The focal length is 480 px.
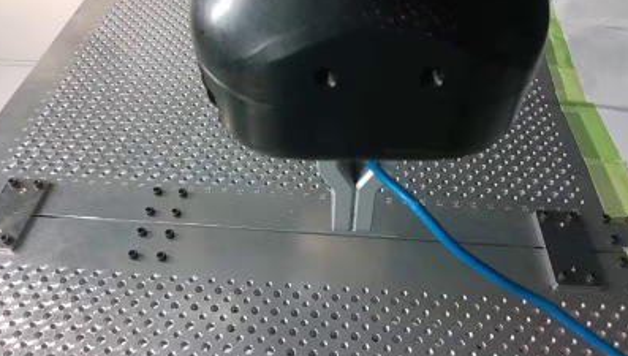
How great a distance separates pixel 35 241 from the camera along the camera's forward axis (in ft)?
1.726

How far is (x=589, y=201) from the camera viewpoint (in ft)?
1.891

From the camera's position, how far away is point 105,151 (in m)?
0.622

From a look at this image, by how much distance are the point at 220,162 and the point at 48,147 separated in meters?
0.223

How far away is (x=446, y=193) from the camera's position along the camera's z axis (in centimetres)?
58.2

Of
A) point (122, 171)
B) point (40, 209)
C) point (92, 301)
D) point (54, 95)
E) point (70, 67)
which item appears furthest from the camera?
point (70, 67)

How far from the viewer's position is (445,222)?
55.3 cm

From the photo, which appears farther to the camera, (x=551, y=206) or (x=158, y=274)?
(x=551, y=206)

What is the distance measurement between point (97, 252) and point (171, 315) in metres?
0.119

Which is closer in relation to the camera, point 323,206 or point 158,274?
point 158,274

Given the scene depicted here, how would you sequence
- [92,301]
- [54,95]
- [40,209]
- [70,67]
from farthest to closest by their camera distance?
[70,67], [54,95], [40,209], [92,301]

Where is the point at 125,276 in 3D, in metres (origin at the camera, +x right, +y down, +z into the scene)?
(-0.195, 0.102, 0.498)

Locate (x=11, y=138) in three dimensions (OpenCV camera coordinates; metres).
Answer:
(-0.394, -0.051, 0.634)

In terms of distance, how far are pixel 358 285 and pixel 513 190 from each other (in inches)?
9.36

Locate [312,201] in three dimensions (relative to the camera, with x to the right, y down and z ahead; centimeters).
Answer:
(-0.2, 2.8, 57.0)

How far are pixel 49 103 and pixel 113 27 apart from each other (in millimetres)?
202

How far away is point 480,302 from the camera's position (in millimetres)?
483

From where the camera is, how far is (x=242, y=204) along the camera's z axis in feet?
1.856

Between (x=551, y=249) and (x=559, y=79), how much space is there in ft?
1.097

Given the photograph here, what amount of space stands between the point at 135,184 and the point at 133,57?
272mm

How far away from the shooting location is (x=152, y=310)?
0.471 metres

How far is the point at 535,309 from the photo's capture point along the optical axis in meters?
0.479

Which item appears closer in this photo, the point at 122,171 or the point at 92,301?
the point at 92,301
